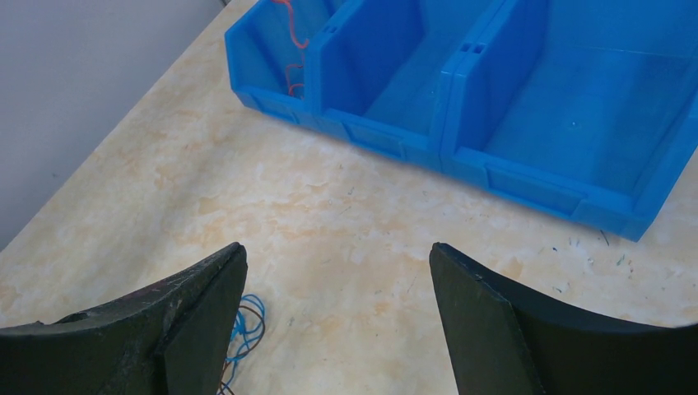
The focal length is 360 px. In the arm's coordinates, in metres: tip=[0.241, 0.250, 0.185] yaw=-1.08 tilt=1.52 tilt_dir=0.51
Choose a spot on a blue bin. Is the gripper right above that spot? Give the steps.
Blue bin: pixel (527, 95)
Going straight down, the gripper lands at: (412, 351)
Offset right in the picture ~ 0.151 m
Offset up in the picture ~ 0.239 m
Picture right, in the arm's axes = (cos(yaw), sin(yaw)) = (cos(-1.08), sin(-1.08)) = (0.471, -0.882)
Picture up, in the arm's axes = (-sin(yaw), cos(yaw)) = (0.882, 0.471)
Move = offset right * picture right + offset up * picture up = 0.151 * (0.471, -0.882) + 0.239 * (0.882, 0.471) = (0.282, -0.021) m
New position = tip + move = (0.241, 0.250) + (0.282, -0.021) = (0.523, 0.229) m
Distance to move = sqrt(0.282**2 + (-0.021)**2) = 0.283 m
Lined up (within 0.02 m)? 0.283 >= 0.02, so no
